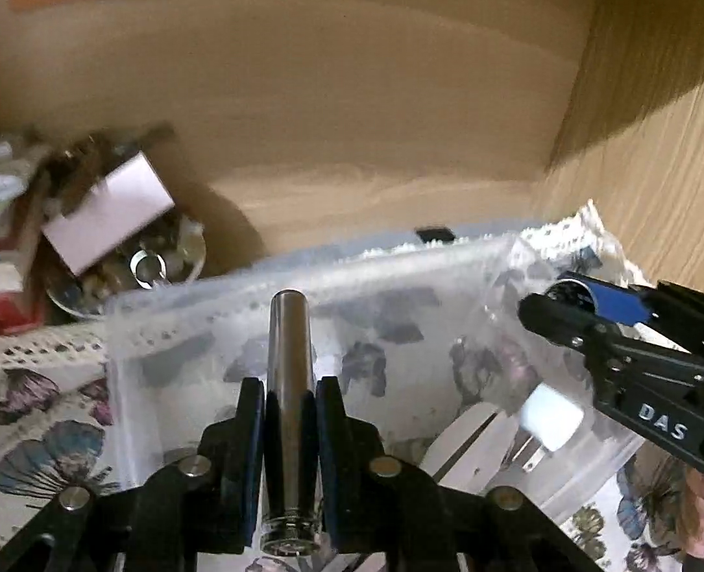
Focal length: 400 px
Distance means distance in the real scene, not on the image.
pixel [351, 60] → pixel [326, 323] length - 19.2 centimetres
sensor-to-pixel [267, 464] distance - 9.7 centimetres
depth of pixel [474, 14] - 27.1 centimetres
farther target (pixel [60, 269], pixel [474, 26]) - Pixel [474, 26]
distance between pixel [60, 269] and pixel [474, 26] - 36.3 centimetres
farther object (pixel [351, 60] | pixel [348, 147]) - Pixel [348, 147]
